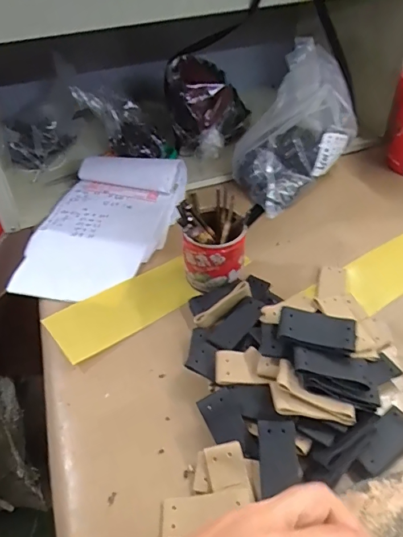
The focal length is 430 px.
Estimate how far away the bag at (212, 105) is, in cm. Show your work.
Endpoints: (207, 59), (207, 157)
True span ≈ 14.1 cm
Span in the image = 157 − 59 = 98 px
Depth = focal length × true span / span in the image = 430 × 14.1 / 98 = 61.9 cm
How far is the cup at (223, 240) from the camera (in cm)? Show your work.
Endpoints: (218, 188), (218, 287)
True span ≈ 10.3 cm
Span in the image = 287 − 188 = 99 px
Depth = focal length × true span / span in the image = 430 × 10.3 / 99 = 44.7 cm
